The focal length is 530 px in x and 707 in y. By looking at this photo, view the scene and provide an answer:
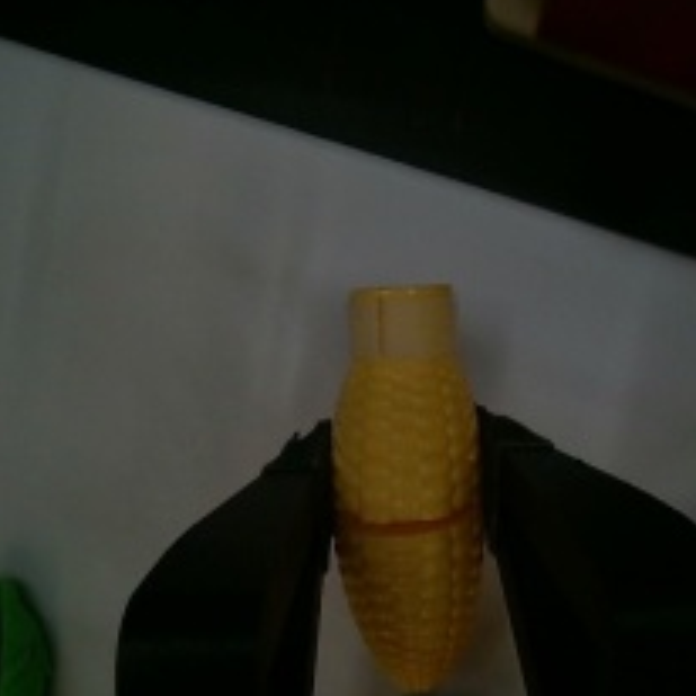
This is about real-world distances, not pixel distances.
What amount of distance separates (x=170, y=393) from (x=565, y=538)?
12.6cm

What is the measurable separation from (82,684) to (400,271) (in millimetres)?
147

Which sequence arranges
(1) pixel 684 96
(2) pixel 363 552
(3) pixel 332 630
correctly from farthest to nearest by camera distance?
1. (3) pixel 332 630
2. (1) pixel 684 96
3. (2) pixel 363 552

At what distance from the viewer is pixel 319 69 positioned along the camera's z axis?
0.160m

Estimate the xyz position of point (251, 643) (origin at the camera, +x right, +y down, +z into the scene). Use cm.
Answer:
(-1.3, 2.9, 7.0)

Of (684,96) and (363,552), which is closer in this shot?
(363,552)

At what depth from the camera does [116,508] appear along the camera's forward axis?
0.174 metres

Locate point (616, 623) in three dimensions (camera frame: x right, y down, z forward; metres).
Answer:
(0.037, 0.028, 0.069)

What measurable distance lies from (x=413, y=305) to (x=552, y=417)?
0.184 ft

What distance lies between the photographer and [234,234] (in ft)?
0.540

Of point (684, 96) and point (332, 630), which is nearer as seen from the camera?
point (684, 96)

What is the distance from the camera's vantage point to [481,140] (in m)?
0.152

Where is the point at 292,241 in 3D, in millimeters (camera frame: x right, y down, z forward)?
(-16, -24, 161)

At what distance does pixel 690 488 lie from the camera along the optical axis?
0.466 ft

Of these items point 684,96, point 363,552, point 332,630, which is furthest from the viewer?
point 332,630

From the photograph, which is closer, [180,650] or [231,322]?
[180,650]

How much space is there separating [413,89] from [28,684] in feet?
0.585

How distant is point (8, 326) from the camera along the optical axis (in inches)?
7.07

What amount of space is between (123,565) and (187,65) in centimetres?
12.1

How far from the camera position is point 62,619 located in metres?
0.178

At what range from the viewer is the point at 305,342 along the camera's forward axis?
16.1 cm

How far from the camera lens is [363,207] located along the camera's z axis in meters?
0.157

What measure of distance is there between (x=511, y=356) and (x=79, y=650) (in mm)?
158
